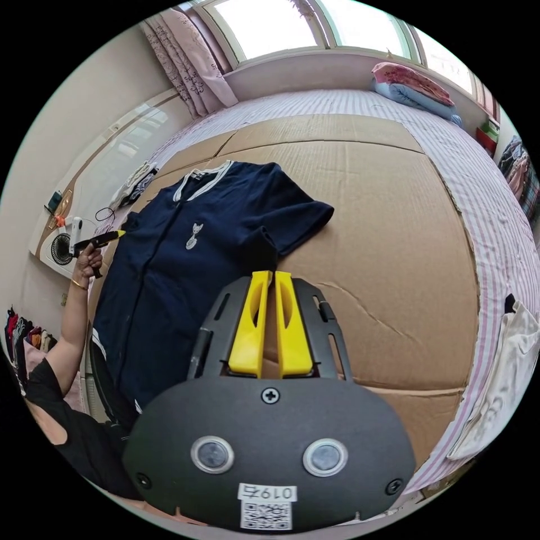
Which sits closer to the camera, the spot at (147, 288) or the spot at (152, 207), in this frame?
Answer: The spot at (147, 288)
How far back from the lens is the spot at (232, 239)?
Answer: Roughly 295mm
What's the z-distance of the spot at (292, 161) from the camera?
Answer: Roughly 365mm
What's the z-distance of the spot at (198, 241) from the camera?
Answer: Roughly 329mm
